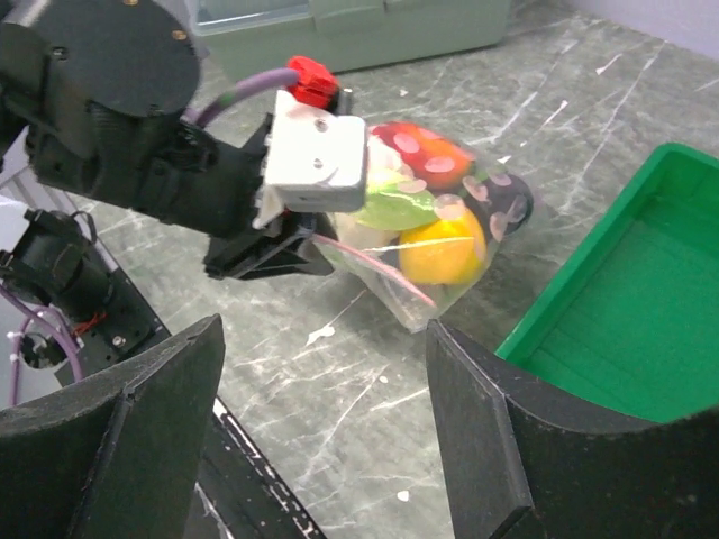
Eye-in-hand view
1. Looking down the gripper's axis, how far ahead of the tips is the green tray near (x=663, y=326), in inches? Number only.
6.7
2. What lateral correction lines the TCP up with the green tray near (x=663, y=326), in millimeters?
right: 306
